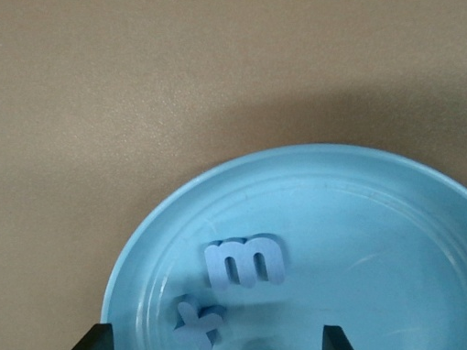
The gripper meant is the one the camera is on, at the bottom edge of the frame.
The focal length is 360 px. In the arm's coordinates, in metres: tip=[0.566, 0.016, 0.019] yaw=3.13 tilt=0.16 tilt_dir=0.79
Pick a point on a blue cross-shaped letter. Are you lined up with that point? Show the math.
Blue cross-shaped letter: pixel (197, 326)
Spot straight below the gripper: (224, 323)
Error right in the image ~ -0.012 m
Error up in the image ~ 0.002 m
Image right, in the arm's axes = (cos(yaw), sin(yaw)) = (cos(3.13), sin(3.13)) = (-1.000, 0.012)
Image up, in the arm's axes = (-sin(yaw), cos(yaw)) = (-0.012, -1.000)
Move = error right * image right + error up * image up = -0.012 * (-1.000, 0.012) + 0.002 * (-0.012, -1.000) = (0.012, -0.002) m
Goal = tip + move = (0.566, 0.016) + (0.012, -0.002) = (0.578, 0.014) m
Length of the move = sqrt(0.012**2 + (-0.002)**2) = 0.012 m
Lined up (within 0.02 m)? 0.012 < 0.02, so yes
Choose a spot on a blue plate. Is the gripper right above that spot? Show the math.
Blue plate: pixel (398, 257)
Spot straight below the gripper: (224, 323)
Error right in the image ~ 0.085 m
Error up in the image ~ 0.037 m
Image right, in the arm's axes = (cos(yaw), sin(yaw)) = (cos(3.13), sin(3.13)) = (-1.000, 0.012)
Image up, in the arm's axes = (-sin(yaw), cos(yaw)) = (-0.012, -1.000)
Move = error right * image right + error up * image up = 0.085 * (-1.000, 0.012) + 0.037 * (-0.012, -1.000) = (-0.085, -0.036) m
Goal = tip + move = (0.566, 0.016) + (-0.085, -0.036) = (0.481, -0.020) m
Length of the move = sqrt((-0.085)**2 + (-0.036)**2) = 0.092 m
Lined up (within 0.02 m)? 0.092 >= 0.02, so no
